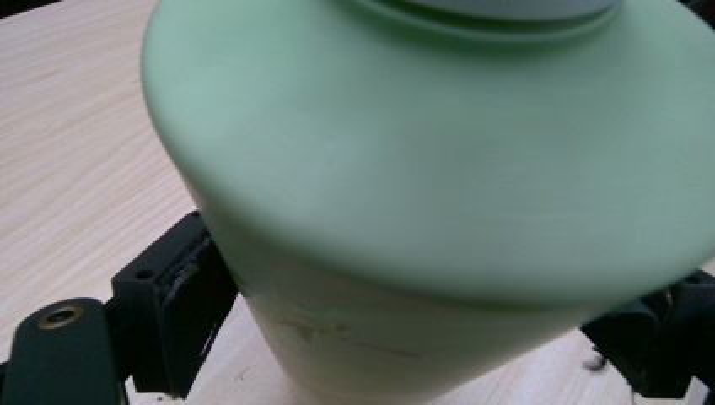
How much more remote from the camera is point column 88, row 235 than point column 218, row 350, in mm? Just about 34 mm.
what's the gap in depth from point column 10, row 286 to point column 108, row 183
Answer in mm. 44 mm farther.
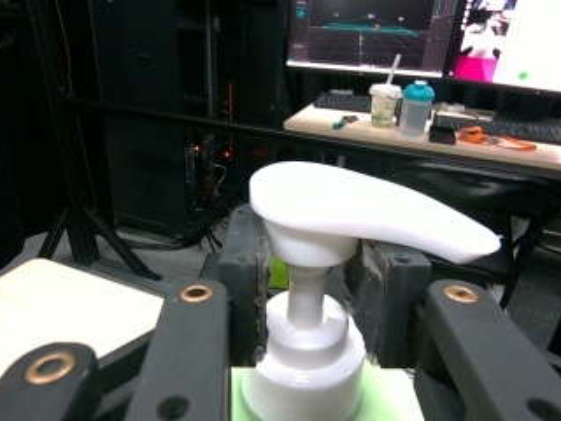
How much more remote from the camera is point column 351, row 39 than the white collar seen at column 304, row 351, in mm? Just about 1359 mm.
